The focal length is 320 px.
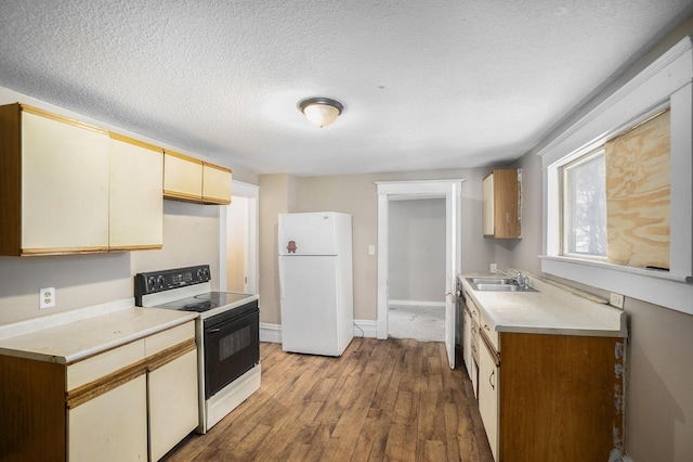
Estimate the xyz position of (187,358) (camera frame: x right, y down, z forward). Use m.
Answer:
(-1.06, 0.85, 2.13)

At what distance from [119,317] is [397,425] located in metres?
2.07

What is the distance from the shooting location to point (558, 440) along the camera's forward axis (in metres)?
1.65

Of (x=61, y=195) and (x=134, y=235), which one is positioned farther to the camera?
(x=134, y=235)

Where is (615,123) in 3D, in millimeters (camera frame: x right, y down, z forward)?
(1401, -561, 1652)

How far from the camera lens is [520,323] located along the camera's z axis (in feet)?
5.67

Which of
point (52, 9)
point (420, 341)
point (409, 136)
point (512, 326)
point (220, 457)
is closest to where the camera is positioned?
point (52, 9)

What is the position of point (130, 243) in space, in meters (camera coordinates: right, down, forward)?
(-1.42, 0.08, 2.09)

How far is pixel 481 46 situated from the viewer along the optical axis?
1.38m

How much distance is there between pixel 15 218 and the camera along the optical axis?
1.56m

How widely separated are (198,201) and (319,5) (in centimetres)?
209

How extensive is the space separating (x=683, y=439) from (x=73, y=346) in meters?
2.72

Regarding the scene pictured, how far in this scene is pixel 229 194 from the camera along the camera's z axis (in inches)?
116

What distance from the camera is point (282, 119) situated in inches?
89.6

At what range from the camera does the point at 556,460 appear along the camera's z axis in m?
1.66

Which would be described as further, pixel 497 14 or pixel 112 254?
pixel 112 254

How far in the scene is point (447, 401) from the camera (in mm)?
2627

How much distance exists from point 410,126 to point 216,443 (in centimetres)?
263

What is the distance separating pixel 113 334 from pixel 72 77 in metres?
1.37

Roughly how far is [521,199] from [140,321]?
136 inches

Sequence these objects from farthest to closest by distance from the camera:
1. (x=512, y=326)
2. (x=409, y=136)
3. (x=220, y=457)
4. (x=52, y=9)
1. (x=409, y=136)
2. (x=220, y=457)
3. (x=512, y=326)
4. (x=52, y=9)

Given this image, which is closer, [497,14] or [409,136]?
[497,14]

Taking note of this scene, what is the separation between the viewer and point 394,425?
2324mm
